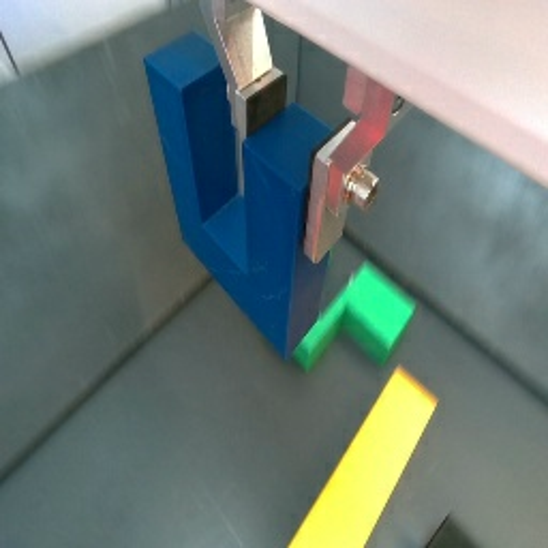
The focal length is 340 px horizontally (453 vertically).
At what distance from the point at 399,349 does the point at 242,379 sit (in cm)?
16.0

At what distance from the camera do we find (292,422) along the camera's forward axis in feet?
1.001

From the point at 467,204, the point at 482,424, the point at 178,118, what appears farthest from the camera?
the point at 467,204

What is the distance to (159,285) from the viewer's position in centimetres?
35.0

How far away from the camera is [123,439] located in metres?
0.299

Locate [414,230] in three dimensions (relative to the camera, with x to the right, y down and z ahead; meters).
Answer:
(0.161, -0.038, 0.368)

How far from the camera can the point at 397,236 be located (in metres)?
0.378

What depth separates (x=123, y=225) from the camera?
0.328 metres

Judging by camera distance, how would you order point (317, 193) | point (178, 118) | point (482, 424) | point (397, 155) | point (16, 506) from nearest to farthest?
point (317, 193) < point (178, 118) < point (16, 506) < point (482, 424) < point (397, 155)

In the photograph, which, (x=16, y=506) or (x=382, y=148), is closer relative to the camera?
(x=16, y=506)

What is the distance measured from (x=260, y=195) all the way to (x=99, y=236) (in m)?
0.235

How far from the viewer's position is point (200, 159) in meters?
0.178

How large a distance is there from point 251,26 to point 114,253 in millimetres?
252

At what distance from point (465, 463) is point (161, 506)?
0.851 ft

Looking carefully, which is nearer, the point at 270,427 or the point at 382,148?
the point at 270,427

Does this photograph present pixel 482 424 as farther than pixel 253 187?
Yes

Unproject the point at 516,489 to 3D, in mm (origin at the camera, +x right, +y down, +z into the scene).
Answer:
(208, 133, 277)

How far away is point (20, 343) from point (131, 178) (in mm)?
147

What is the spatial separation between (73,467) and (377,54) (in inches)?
13.05

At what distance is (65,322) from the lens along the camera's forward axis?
30.2cm

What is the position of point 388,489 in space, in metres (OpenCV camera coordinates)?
(0.089, 0.117, 0.244)

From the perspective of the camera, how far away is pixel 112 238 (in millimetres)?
323

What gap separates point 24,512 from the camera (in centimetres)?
27.2
